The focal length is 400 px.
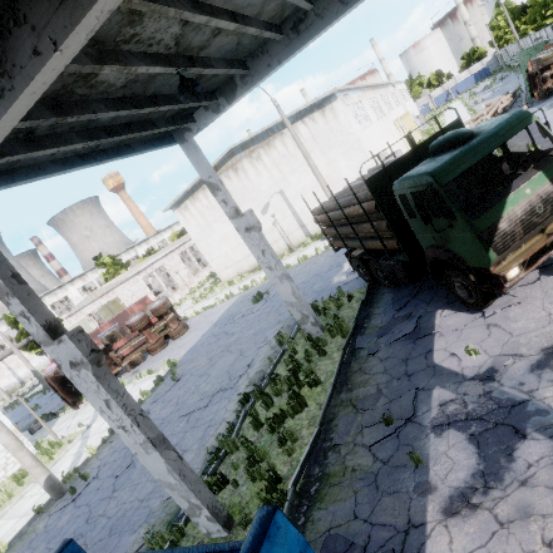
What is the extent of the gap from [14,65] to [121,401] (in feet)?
17.2

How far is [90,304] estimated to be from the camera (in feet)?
148

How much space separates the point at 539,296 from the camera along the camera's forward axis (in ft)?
27.1

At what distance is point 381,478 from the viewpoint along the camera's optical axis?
22.3ft

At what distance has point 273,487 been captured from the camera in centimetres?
822

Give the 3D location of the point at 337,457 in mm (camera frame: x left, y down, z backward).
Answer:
(-1252, 3588, -7945)

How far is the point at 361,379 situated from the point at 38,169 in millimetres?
8514

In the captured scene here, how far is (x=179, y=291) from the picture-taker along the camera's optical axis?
1771 inches

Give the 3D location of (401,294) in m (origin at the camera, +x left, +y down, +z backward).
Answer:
(-4.10, 0.57, -12.69)

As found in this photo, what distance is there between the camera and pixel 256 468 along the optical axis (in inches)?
343

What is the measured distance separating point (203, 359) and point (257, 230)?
29.9ft

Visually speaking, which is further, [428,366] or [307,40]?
[307,40]

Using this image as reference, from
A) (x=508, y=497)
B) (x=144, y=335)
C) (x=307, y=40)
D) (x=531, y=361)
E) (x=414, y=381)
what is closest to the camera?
(x=508, y=497)

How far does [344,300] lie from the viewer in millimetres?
15391

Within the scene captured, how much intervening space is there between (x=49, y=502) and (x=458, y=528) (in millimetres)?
15126

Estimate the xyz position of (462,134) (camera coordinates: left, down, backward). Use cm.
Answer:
(-398, -302, -818)

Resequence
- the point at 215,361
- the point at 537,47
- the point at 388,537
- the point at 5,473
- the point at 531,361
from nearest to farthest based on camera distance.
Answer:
the point at 388,537, the point at 531,361, the point at 215,361, the point at 5,473, the point at 537,47

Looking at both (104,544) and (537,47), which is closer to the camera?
(104,544)

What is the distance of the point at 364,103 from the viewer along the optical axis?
105ft

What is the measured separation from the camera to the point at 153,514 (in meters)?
10.3

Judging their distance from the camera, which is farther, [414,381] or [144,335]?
[144,335]

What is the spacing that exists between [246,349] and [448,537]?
12464 millimetres

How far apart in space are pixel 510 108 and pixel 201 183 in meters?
24.9
